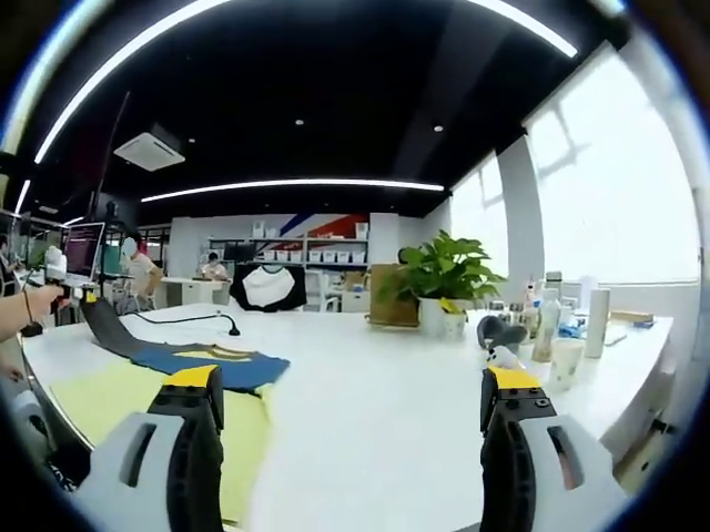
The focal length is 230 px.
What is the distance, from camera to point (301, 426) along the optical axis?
24.4 centimetres

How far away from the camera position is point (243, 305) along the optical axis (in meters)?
1.19

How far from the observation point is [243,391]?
1.002 ft

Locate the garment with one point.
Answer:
(111, 410)

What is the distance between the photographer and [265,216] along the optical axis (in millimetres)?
5445

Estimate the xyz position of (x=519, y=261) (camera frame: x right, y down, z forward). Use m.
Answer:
(1.877, -0.046, 2.142)

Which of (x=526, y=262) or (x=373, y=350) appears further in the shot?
(x=526, y=262)

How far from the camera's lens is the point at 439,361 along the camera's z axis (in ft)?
1.59

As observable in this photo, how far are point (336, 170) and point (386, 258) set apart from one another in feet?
8.08

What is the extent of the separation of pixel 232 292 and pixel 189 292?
2.55m

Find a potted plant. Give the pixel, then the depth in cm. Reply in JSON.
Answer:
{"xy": [444, 272], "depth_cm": 66.7}

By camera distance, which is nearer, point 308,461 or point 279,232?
point 308,461

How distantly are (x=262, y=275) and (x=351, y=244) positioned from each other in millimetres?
4090

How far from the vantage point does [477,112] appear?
6.104ft

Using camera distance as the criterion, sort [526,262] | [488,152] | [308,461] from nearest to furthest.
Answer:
1. [308,461]
2. [526,262]
3. [488,152]

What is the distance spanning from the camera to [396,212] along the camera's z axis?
5.56 meters

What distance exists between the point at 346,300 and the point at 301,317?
79.16 inches

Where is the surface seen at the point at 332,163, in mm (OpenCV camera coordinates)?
(-308, -1556, 3339)

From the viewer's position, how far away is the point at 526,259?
79.40 inches
